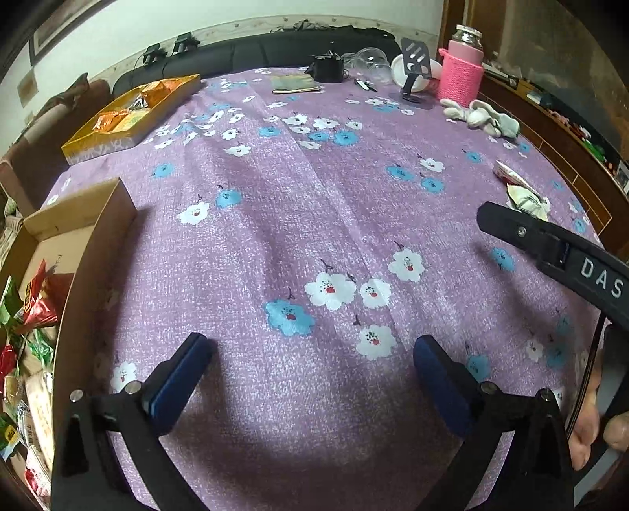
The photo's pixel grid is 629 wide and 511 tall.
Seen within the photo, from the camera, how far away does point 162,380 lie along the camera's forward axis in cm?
6.7

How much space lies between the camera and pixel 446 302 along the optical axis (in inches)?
4.85

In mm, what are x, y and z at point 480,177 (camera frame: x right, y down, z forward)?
(180, -95, 201)

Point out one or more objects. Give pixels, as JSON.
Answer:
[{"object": "cardboard box", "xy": [79, 244]}]

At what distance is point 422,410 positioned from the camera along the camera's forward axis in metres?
0.09

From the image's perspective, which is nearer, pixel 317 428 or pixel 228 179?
pixel 317 428

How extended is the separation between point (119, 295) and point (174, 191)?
98 millimetres

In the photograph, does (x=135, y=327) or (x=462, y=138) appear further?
(x=462, y=138)

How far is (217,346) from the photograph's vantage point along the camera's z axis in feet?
0.35

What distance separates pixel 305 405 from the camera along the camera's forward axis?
95 millimetres

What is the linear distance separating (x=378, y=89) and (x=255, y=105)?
23.8cm

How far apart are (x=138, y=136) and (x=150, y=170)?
12.7 centimetres

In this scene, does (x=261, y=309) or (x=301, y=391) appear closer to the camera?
(x=301, y=391)

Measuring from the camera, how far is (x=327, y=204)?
163mm

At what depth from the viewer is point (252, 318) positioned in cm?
11.7

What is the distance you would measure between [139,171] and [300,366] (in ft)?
0.81

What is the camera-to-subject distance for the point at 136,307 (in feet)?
0.39

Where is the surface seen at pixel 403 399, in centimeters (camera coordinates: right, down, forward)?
(4.3, 6.2, 9.5)
